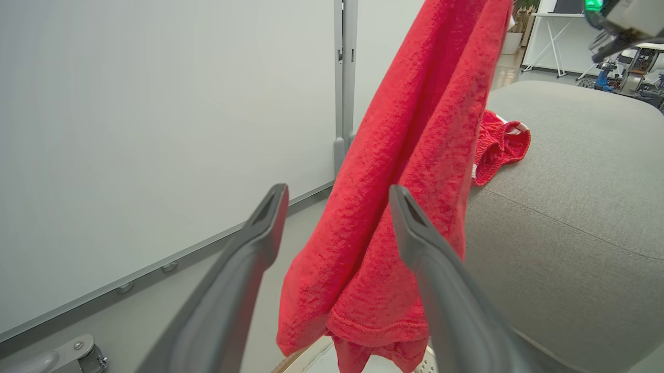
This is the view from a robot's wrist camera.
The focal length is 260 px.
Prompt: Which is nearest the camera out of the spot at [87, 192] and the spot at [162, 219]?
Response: the spot at [87, 192]

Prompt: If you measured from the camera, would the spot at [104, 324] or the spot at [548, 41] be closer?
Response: the spot at [104, 324]

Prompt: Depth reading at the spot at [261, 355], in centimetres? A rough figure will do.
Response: 47 cm

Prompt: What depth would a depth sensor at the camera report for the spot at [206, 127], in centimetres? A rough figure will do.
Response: 52 cm

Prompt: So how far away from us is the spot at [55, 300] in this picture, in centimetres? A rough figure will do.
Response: 45 cm

